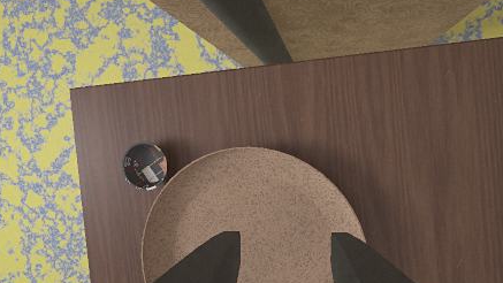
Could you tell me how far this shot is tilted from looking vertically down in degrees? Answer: 14
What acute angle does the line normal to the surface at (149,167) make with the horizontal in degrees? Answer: 90
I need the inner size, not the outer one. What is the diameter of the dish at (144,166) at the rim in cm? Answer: 5
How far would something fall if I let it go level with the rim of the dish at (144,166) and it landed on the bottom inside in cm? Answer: 1
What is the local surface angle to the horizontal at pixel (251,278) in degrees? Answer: 0
